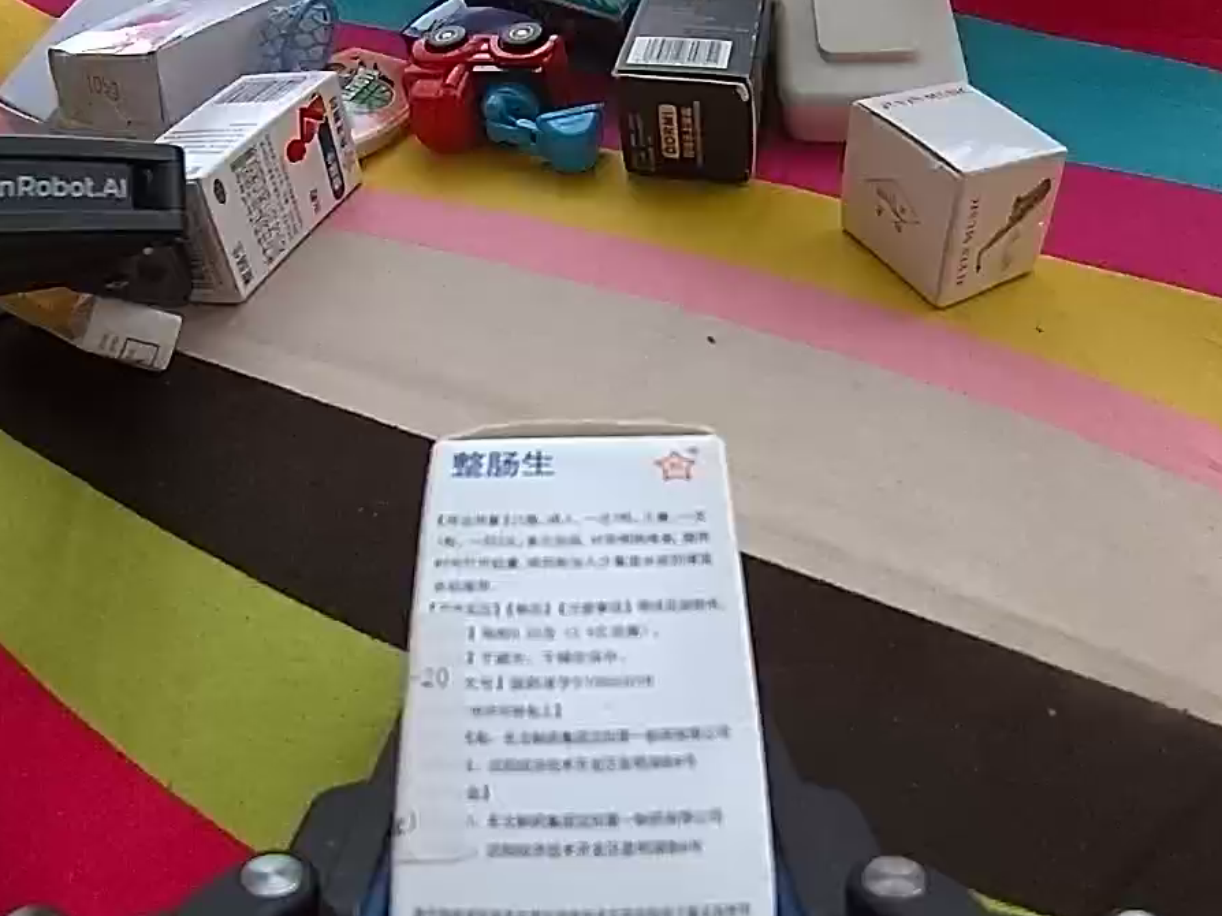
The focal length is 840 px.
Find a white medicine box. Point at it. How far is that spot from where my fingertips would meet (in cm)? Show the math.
Where the fingertips would meet: pixel (593, 734), depth ≈ 12.9 cm
White medicine box: pixel (582, 688), depth ≈ 8.9 cm
Forward = object depth − fingertip depth = 8.9 − 12.9 = -4.0 cm
Right of the fingertips ≈ -0.2 cm
Down from the fingertips ≈ -1.6 cm
Distance = √(forward² + right² + down²) = √((-4.0)² + (-0.2)² + (-1.6)²) = 4.3 cm
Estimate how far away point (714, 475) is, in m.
0.109
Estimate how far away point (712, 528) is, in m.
0.103
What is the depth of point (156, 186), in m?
0.161
